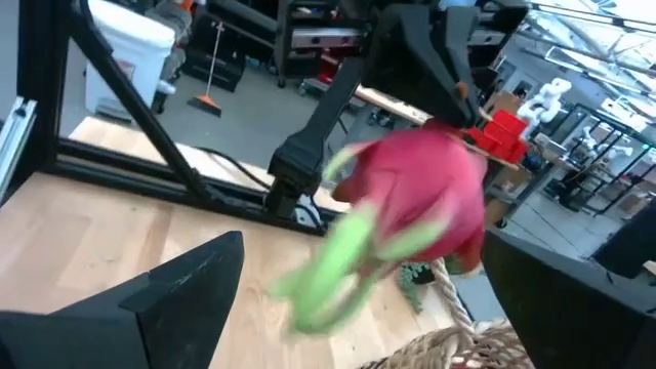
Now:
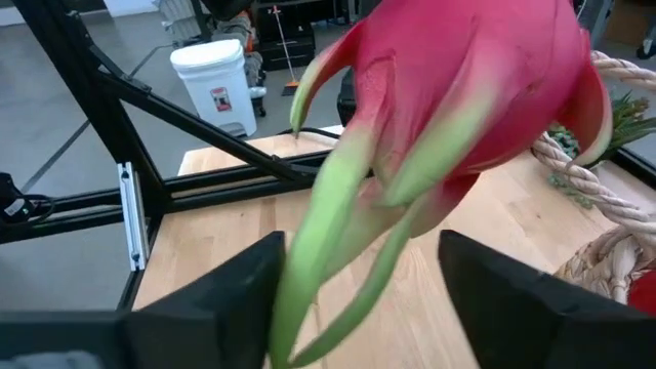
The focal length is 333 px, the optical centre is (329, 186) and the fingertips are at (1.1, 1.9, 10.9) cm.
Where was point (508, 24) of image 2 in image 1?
[462, 188]
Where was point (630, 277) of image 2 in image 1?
[452, 359]
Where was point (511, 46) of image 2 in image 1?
[459, 200]
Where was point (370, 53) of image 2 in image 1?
[383, 163]
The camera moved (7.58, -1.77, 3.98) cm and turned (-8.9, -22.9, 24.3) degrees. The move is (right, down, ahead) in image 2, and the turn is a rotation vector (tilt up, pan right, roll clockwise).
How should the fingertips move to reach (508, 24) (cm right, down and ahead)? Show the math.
In image 1: (462, 188)
Lens distortion: small
Without the rotation = (462, 188) rotated by (8.9, 22.9, -24.3) degrees = (632, 21)
Shift in x = 632 - 508 = 124 px
Pixels from centre = 632 - 329 = 303 px
Depth = (focal length * move right - pixels from centre * move ahead) / shift = (333 * 7.58 - 303 * 3.98) / 124 = (2524.14 - 1205.94) / 124 = 1318.2 / 124 = 10.6 cm
Right of the camera = (x - centre x) * depth / focal length = (508 - 329) * 10.6 / 333 = 5.7 cm
Down from the camera = (y - centre y) * depth / focal length = (24 - 186) * 10.6 / 333 = -5.2 cm
Offset = (right, down, depth) - fingertips = (5.7, -5.2, 10.6) - (1.1, 1.9, 10.9) = (4.6, -7.1, -0.3) cm
If I closed now, would that point be between the fingertips? no
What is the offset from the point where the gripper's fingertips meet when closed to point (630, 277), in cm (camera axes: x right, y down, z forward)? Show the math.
In image 1: (452, 359)
Lens distortion: small
Without the rotation = (452, 359) rotated by (8.9, 22.9, -24.3) degrees = (696, 229)
Shift in x = 696 - 630 = 66 px
Pixels from centre = 696 - 329 = 367 px
Depth = (focal length * move right - pixels from centre * move ahead) / shift = (333 * 7.58 - 367 * 3.98) / 66 = (2524.14 - 1460.66) / 66 = 1063.48 / 66 = 16.1 cm
Right of the camera ~ 14.8 cm
Down from the camera ~ 4.4 cm
Offset = (right, down, depth) - fingertips = (14.8, 4.4, 16.1) - (1.1, 1.9, 10.9) = (13.7, 2.5, 5.2) cm
If I closed now, would that point be between the fingertips? no
